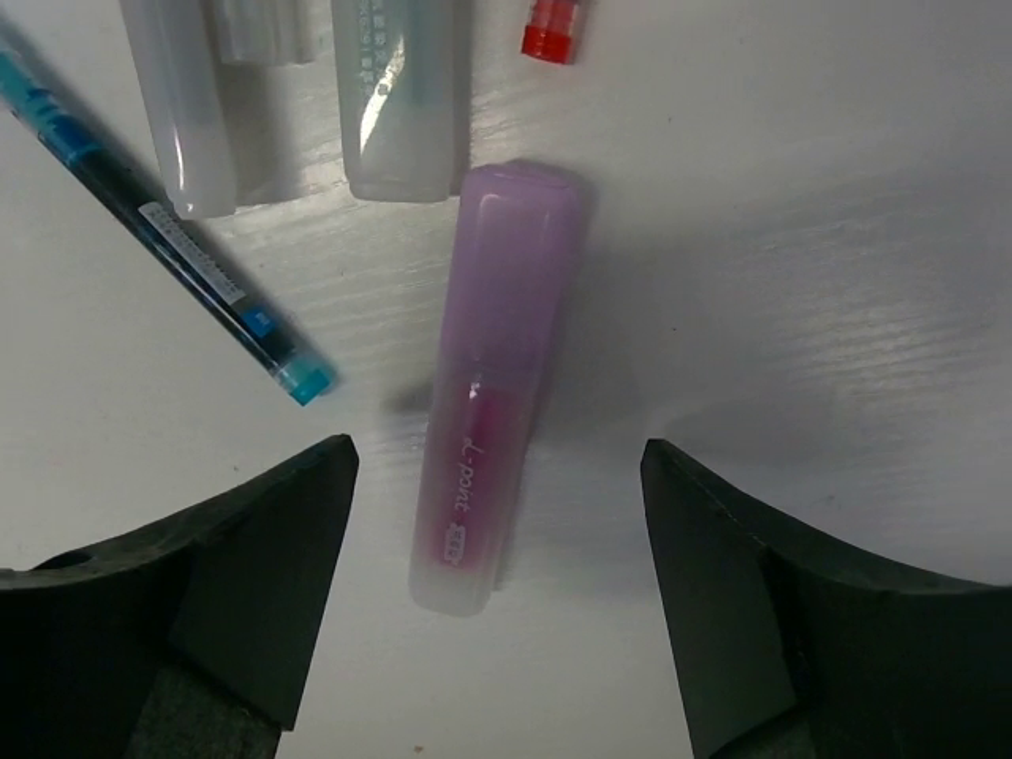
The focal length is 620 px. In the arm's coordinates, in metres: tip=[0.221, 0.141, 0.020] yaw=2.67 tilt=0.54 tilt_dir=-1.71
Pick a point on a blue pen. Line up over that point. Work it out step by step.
Blue pen: pixel (296, 370)
Spot straight below the gripper: (495, 454)
Offset right in the image ≈ -0.052 m
Offset up in the image ≈ 0.016 m
Image right, in the arm's axes = (cos(yaw), sin(yaw)) = (cos(2.67), sin(2.67)) = (-0.891, 0.454)
Image up, in the arm's axes = (-sin(yaw), cos(yaw)) = (-0.454, -0.891)
Move = offset right · image right + offset up · image up = -0.052 · (-0.891, 0.454) + 0.016 · (-0.454, -0.891) = (0.039, -0.038) m
Target = tip + move = (0.221, 0.141) + (0.039, -0.038) = (0.260, 0.103) m
Distance to move = √(0.039² + (-0.038)²) = 0.054 m
Lined up to begin with (within 0.02 m)? 0.054 ≥ 0.02, so no
